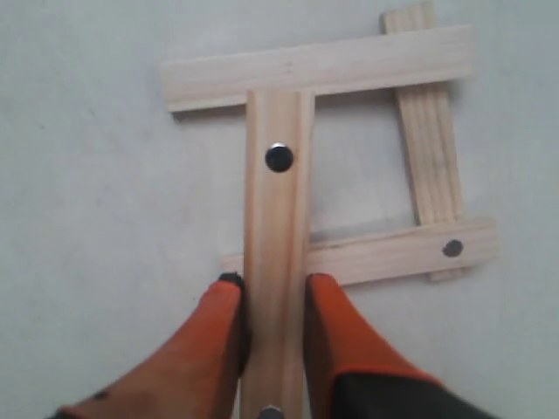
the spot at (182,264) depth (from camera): 16.9 centimeters.
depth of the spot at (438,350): 19.4 centimeters.
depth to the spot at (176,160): 15.9 centimeters.
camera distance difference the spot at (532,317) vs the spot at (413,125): 3.5 centimeters.
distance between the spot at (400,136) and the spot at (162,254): 10.3 centimeters.
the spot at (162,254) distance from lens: 16.7 centimeters.
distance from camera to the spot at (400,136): 16.9 centimeters.
